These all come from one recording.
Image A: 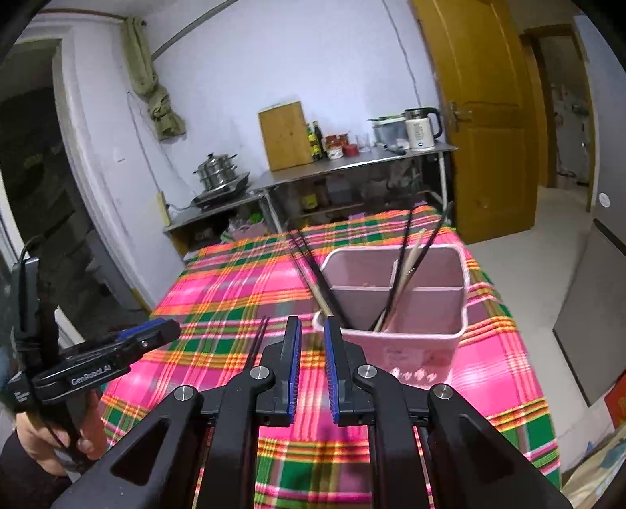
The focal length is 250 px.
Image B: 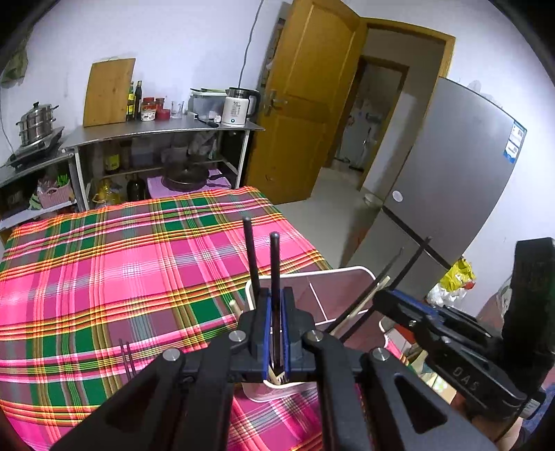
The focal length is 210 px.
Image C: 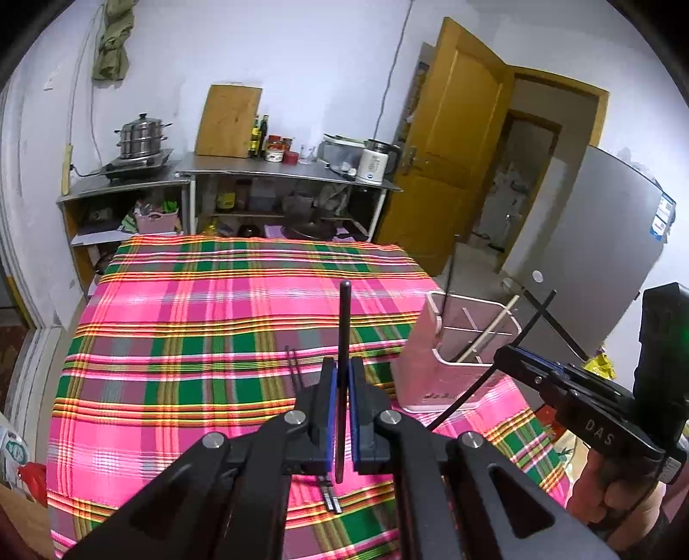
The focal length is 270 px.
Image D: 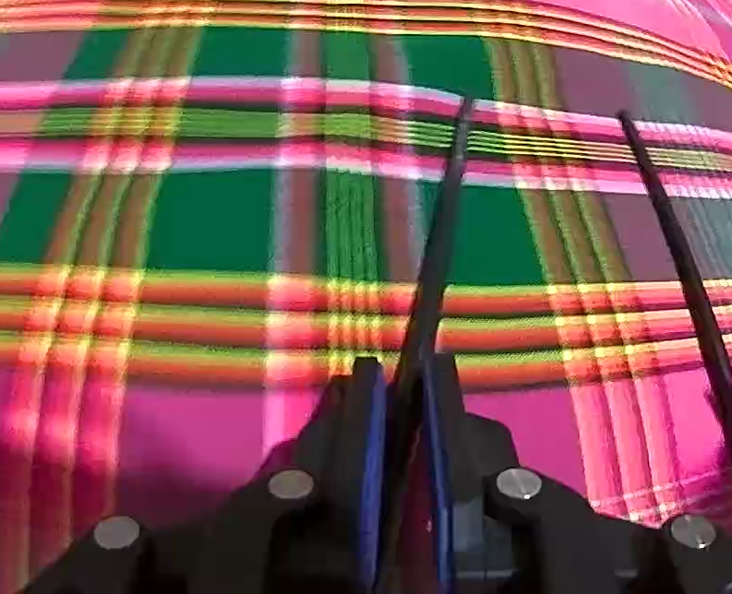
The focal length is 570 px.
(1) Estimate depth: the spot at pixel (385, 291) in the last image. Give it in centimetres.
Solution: ~14.7 cm.
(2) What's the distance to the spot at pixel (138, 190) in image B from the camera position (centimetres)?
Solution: ~124.2 cm.
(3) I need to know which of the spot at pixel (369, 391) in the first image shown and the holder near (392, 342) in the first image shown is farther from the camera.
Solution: The holder near (392, 342) in the first image shown.
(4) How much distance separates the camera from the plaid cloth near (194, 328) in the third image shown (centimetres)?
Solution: ~35.4 cm.
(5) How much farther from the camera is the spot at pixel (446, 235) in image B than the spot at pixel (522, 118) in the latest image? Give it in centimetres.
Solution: 54.6 cm.
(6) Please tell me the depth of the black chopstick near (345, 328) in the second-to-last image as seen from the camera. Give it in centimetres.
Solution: ~11.0 cm.
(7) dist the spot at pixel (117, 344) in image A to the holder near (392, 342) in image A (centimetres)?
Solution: ~22.5 cm.
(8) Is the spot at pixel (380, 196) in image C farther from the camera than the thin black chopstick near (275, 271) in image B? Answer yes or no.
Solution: Yes.
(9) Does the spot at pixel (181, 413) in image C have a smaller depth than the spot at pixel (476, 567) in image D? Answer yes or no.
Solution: No.
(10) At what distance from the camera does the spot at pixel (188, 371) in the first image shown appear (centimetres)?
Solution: ~35.0 cm.
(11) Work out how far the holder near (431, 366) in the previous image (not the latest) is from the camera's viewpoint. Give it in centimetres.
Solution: ~28.7 cm.
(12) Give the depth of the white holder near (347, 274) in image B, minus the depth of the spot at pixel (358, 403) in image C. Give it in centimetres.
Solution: 14.3 cm.
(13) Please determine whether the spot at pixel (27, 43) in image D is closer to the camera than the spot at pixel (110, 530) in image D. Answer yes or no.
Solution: No.
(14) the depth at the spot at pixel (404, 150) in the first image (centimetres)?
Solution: ~119.8 cm.
